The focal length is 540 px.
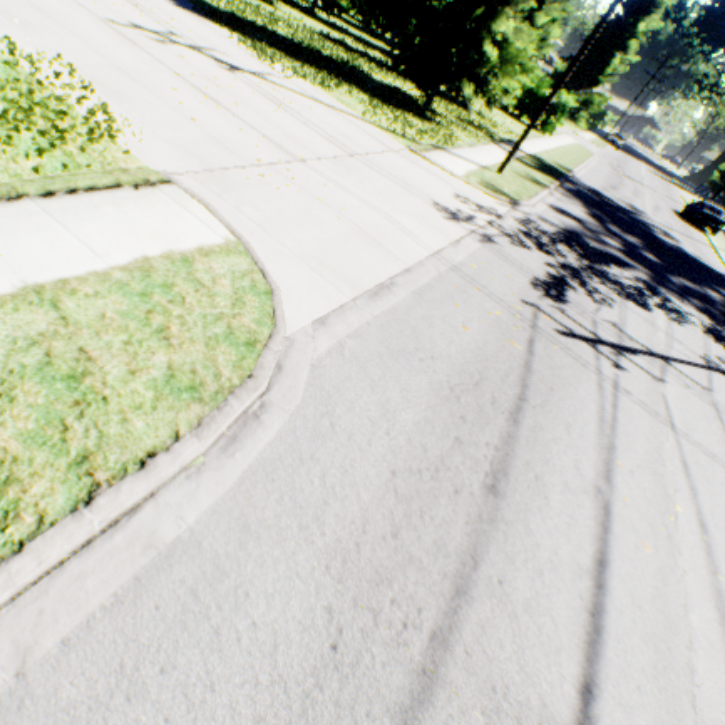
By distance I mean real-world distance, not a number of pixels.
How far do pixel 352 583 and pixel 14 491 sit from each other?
2400mm

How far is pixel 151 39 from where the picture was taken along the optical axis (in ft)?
37.9

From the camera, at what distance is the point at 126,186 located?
629cm

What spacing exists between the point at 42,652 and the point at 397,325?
5353mm

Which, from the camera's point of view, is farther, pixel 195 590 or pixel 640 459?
pixel 640 459

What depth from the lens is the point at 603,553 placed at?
5892 mm

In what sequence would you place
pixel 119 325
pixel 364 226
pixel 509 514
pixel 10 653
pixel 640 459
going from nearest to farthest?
1. pixel 10 653
2. pixel 119 325
3. pixel 509 514
4. pixel 640 459
5. pixel 364 226

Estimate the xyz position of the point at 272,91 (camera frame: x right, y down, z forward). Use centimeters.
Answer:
(-235, -699, 1314)

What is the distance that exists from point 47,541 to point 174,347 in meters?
2.05

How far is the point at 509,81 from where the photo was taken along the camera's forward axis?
69.2ft

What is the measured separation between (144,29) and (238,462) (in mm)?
12348

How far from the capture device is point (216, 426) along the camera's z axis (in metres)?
4.34

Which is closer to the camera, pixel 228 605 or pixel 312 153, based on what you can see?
pixel 228 605

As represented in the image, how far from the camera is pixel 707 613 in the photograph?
19.9 ft

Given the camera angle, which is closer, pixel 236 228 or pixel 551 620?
pixel 551 620

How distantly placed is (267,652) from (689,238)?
3467 cm

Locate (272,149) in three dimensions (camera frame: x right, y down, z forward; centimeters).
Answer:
(-178, -414, 999)

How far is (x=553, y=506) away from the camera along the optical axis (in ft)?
19.8

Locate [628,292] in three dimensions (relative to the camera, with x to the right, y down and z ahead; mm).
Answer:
(7043, -1953, 14942)

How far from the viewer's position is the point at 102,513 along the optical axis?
11.0ft

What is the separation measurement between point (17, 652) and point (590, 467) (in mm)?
6274

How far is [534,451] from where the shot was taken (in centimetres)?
668

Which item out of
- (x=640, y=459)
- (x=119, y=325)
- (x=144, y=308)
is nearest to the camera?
(x=119, y=325)
